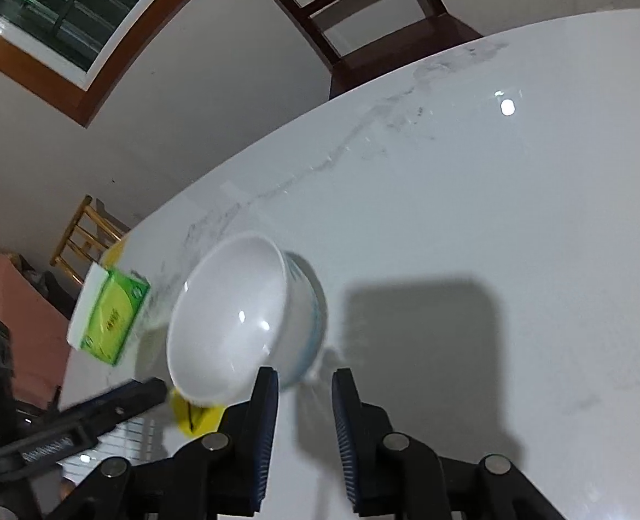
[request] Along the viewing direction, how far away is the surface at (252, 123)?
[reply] It's about 103.5 cm away.
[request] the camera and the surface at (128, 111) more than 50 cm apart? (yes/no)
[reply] Yes
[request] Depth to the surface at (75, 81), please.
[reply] Close to 87.7 cm.
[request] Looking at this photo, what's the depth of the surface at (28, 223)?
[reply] 139.9 cm, roughly.
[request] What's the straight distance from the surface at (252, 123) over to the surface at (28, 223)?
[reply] That's roughly 151.6 cm.
